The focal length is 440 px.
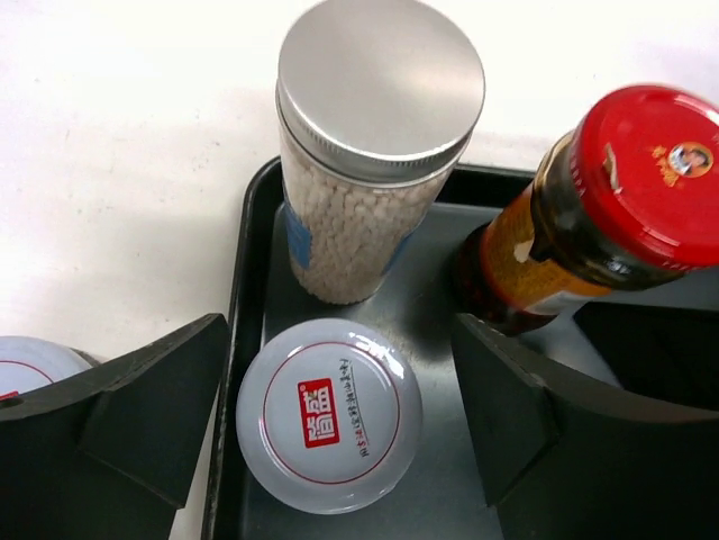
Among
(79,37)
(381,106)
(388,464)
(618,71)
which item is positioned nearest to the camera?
(381,106)

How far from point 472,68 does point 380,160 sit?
0.134ft

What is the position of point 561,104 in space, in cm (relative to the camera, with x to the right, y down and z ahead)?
(15.3, -12.5, 31.6)

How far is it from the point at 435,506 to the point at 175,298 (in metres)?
0.178

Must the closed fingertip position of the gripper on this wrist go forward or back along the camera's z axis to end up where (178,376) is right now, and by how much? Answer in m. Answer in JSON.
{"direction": "back", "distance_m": 0.038}

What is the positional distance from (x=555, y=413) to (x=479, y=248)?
0.527ft

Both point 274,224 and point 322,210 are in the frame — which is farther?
point 274,224

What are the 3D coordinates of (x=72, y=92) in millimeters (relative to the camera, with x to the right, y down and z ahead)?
(-176, -115, 273)

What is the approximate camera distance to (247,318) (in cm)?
22.8

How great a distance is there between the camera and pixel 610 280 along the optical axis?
0.156 meters

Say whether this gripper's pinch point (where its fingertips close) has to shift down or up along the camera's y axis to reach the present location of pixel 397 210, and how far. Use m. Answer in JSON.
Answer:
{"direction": "up", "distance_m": 0.037}

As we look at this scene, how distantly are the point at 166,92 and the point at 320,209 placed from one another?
0.199m

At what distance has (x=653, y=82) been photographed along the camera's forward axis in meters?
0.336

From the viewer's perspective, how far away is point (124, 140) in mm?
267

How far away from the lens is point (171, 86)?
0.283 metres

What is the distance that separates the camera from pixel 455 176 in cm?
26.4

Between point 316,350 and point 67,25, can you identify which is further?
point 67,25

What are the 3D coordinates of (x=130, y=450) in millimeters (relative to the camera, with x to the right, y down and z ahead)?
(-45, 36, 89)

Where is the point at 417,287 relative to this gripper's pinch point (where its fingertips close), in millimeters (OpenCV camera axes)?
(44, -10, 111)

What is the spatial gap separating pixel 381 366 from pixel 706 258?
10.6 centimetres

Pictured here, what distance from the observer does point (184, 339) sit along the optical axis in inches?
4.63

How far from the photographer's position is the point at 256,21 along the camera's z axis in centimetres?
30.6

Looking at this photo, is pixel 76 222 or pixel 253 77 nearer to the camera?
pixel 76 222

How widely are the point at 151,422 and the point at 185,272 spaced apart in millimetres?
161

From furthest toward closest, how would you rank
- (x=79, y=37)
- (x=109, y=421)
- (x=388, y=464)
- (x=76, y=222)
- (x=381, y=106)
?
(x=79, y=37), (x=76, y=222), (x=388, y=464), (x=381, y=106), (x=109, y=421)

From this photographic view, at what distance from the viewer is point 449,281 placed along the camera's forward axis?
0.866 feet

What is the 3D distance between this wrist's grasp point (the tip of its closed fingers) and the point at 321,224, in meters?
0.036
